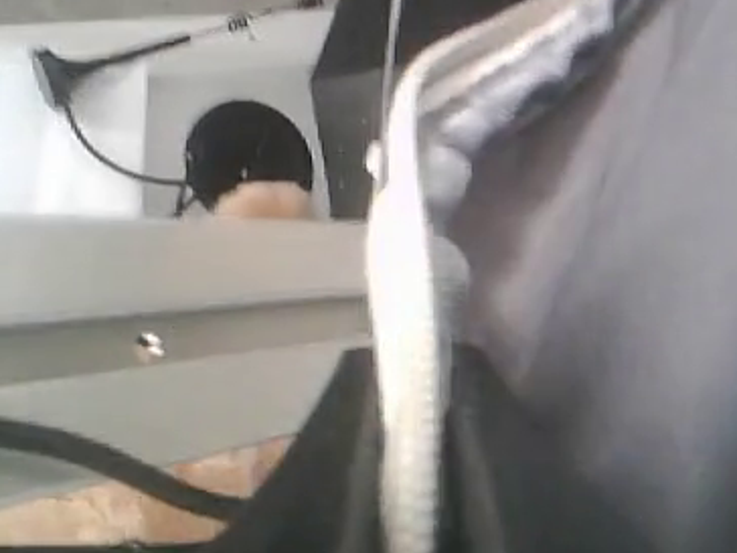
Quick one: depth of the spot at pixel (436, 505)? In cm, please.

about 9.3cm

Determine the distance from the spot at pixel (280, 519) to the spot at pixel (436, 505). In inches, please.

about 0.6in

